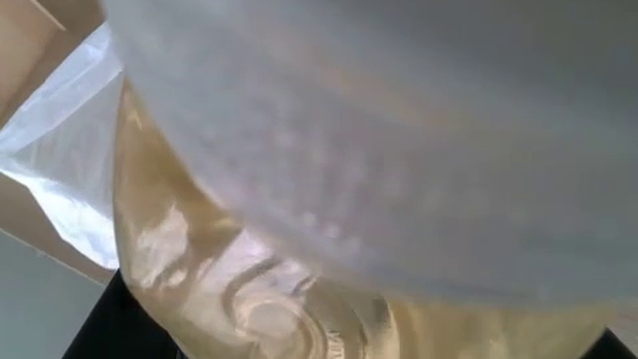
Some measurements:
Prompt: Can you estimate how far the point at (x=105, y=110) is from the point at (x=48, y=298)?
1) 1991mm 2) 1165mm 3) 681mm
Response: 2

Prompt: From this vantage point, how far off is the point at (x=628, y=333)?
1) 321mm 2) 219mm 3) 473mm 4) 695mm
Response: 1

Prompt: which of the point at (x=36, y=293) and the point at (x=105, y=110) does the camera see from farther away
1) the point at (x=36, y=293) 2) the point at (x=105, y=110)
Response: 1

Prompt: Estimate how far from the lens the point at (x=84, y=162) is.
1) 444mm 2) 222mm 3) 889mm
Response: 1

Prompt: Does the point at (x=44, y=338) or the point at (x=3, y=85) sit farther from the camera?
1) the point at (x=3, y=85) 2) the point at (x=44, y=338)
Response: 2

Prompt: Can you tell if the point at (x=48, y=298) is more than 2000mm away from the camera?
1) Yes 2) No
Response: 2

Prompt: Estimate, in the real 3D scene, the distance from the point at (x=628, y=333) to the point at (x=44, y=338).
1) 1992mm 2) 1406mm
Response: 2

